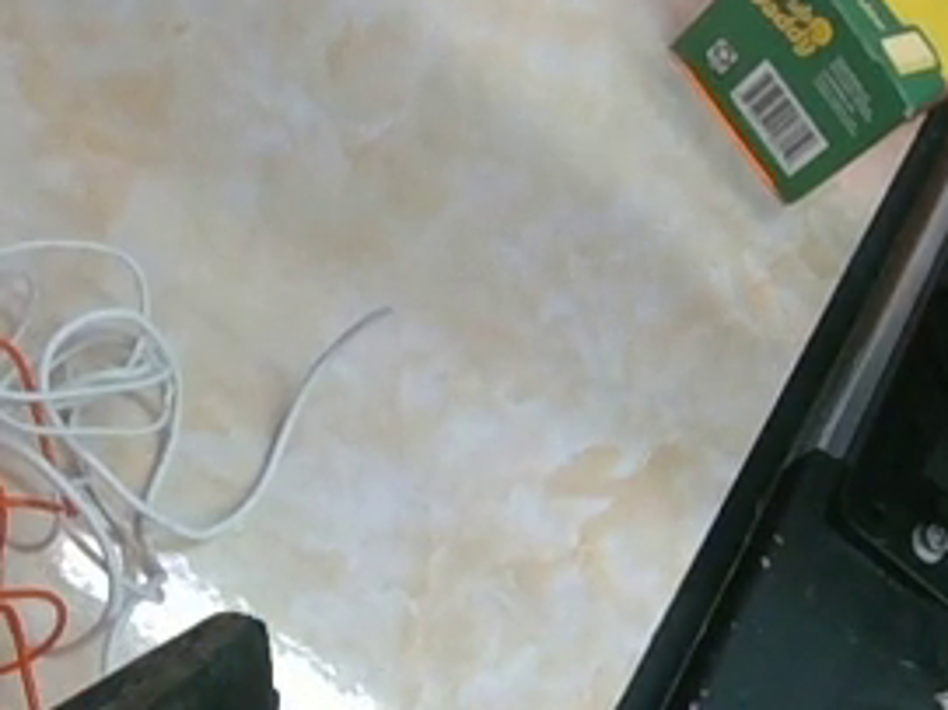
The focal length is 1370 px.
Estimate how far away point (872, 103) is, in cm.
43.6
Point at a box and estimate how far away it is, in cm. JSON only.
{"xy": [879, 1], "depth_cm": 43.6}
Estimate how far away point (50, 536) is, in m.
0.324
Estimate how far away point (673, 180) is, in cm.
46.1
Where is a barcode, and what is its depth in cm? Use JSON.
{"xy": [778, 117], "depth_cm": 46.3}
